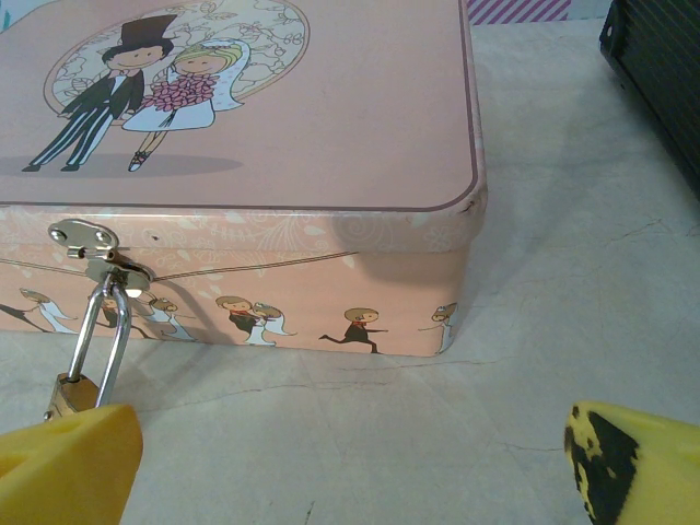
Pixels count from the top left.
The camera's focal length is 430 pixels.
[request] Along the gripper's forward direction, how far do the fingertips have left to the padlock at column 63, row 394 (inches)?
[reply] roughly 2.0 inches
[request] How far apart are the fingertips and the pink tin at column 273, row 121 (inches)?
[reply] roughly 4.1 inches
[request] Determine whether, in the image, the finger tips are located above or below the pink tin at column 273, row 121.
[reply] below
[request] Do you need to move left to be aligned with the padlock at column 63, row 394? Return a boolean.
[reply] true
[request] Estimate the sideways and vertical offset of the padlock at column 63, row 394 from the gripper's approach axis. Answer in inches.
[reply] 4.2 inches left, 1.6 inches down
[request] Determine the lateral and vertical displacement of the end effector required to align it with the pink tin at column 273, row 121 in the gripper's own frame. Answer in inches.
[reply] 1.0 inches left, 2.0 inches up
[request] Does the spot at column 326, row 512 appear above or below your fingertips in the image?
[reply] below
